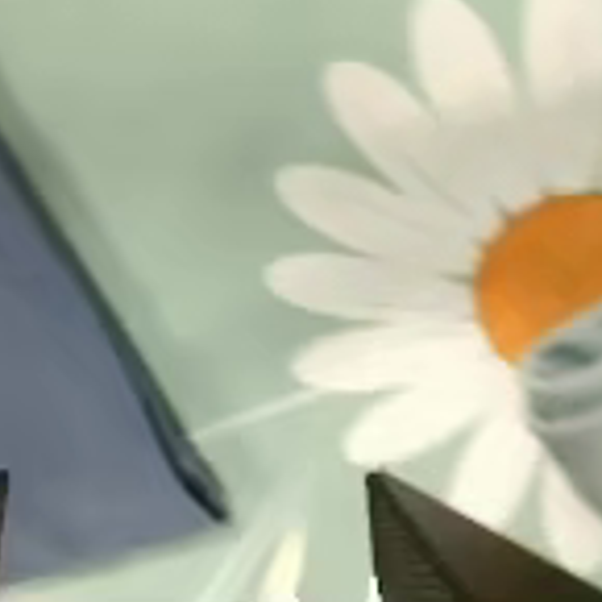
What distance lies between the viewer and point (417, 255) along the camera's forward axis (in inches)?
7.76

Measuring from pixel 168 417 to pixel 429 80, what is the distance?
0.108 meters

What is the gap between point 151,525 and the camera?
25.5cm

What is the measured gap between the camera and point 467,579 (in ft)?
0.492

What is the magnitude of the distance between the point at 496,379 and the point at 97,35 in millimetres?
112

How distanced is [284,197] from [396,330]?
0.037 meters

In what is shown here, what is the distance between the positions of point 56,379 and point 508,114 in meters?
0.129

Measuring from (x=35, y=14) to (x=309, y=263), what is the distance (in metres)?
0.082

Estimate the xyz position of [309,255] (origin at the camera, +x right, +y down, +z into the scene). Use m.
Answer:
(0.002, -0.010, 0.206)

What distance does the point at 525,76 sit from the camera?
0.576 feet

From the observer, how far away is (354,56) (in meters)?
0.185

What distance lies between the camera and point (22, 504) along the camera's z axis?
0.869ft

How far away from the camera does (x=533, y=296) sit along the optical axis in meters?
0.190

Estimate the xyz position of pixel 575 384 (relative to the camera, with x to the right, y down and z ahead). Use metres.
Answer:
(0.052, 0.016, 0.192)

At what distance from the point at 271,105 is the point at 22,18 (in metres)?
0.062

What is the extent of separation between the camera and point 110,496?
25.4 cm

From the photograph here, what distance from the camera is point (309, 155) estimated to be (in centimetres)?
19.7

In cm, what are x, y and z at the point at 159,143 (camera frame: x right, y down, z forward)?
(-3.1, -3.5, 20.8)
